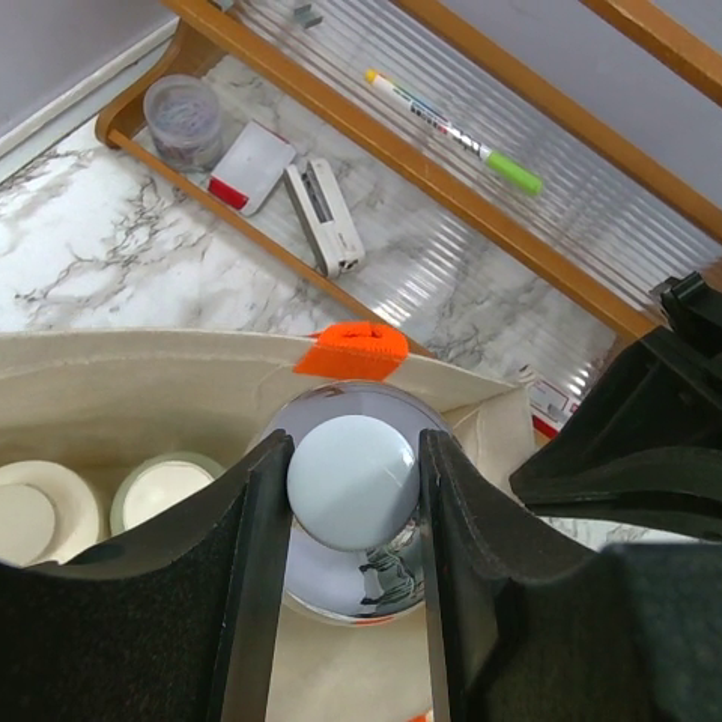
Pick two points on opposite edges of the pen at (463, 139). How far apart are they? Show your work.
True size ~ 14.1 cm
Endpoints: (366, 75), (539, 189)
Apparent size = sqrt((539 - 366)**2 + (189 - 75)**2) = 207 px
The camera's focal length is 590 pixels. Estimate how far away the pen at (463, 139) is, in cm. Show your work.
Depth = focal length * true size / apparent size = 590 * 14.1 / 207 = 40.2 cm
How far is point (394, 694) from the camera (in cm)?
23.9
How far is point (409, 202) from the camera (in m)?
0.567
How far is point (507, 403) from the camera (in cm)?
28.9
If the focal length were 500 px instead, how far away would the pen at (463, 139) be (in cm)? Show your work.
Depth = focal length * true size / apparent size = 500 * 14.1 / 207 = 34.1 cm
